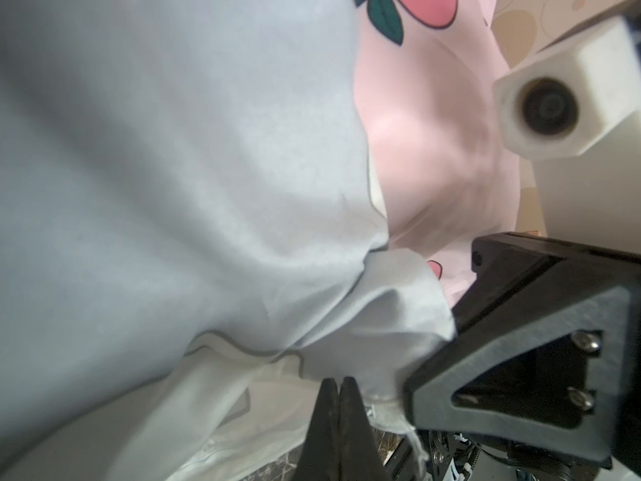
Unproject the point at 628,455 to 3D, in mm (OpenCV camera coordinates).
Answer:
(108, 71, 87)

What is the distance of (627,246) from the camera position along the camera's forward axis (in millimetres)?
95

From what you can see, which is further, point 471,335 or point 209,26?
point 471,335

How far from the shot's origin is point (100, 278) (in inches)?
2.74

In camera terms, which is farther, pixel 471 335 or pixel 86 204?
pixel 471 335

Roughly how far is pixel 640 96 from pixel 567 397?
0.096m

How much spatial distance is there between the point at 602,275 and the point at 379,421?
0.088m

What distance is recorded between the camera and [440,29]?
0.370 ft

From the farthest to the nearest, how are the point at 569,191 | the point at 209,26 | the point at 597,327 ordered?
1. the point at 569,191
2. the point at 597,327
3. the point at 209,26

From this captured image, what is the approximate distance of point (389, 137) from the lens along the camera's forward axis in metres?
0.104

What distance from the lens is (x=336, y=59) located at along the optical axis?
0.216ft

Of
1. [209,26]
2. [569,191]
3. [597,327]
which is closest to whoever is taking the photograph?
[209,26]

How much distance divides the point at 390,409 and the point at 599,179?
10.8cm

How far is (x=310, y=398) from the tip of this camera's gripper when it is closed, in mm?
37

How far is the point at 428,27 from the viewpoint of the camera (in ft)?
0.359

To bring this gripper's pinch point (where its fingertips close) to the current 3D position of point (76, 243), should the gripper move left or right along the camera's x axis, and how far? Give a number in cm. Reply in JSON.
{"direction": "left", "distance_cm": 6.2}

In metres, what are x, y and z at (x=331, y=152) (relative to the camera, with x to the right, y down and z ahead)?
(0.003, -0.023, 0.075)

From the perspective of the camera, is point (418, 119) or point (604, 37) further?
point (418, 119)

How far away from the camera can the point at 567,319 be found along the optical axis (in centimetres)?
8.1

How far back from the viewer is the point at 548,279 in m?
0.094

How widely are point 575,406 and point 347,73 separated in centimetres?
13.0

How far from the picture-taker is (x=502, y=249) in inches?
4.74

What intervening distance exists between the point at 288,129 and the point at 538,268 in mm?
107

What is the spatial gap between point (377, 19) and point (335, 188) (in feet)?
0.214

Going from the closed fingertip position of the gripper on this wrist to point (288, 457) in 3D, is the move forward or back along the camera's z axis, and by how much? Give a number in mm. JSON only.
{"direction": "forward", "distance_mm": 84}

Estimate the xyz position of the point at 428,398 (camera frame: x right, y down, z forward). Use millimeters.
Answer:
(36, 49, 87)

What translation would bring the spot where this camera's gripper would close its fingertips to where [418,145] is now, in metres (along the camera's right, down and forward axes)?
(0.036, -0.088, 0.017)
